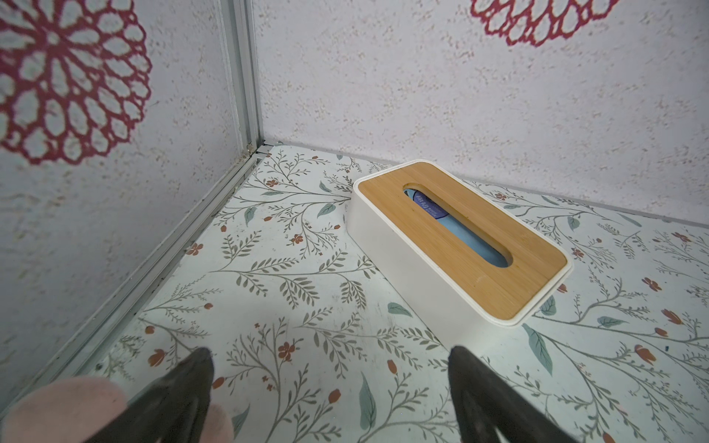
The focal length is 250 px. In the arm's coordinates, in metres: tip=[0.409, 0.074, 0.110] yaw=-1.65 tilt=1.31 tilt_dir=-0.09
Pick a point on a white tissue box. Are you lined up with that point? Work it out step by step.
White tissue box: pixel (461, 245)
Going straight down, the gripper lands at: (328, 424)
Gap right in the image ≈ 0.103 m
Gap up in the image ≈ 0.097 m
Image right, in the arm's axes = (cos(yaw), sin(yaw)) = (cos(-1.65), sin(-1.65)) = (-0.079, -0.997)
Image up, in the arm's axes = (-sin(yaw), cos(yaw)) = (0.997, -0.079)
Move = gap right × image right + gap up × image up = 0.103 × (-0.079, -0.997) + 0.097 × (0.997, -0.079) = (0.089, -0.110) m
Target = tip + move = (0.409, 0.074) + (0.089, -0.110) = (0.498, -0.036) m
Length of the move = √(0.089² + (-0.110)²) = 0.141 m
Lined up (within 0.02 m)? 0.141 ≥ 0.02, so no
